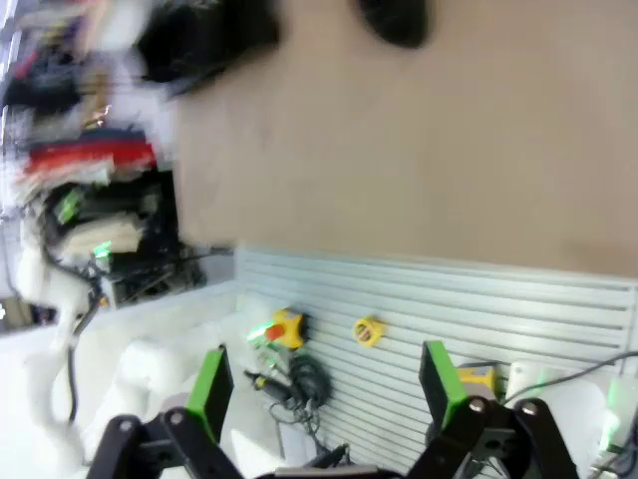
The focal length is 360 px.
What's the 3D distance the spot at pixel [262, 141] to the spot at pixel [123, 322]?
Best guess: 147.7 cm.
Check which of the spot at pixel [291, 27] and the spot at pixel [502, 146] is farther from the camera.
The spot at pixel [291, 27] is deeper.
How far back from the lens is the spot at pixel [262, 141]?
Roughly 67.8 cm from the viewpoint.
For the log: distance between the spot at pixel [220, 228] and the spot at pixel [432, 276]?
Estimated: 49.1 cm.
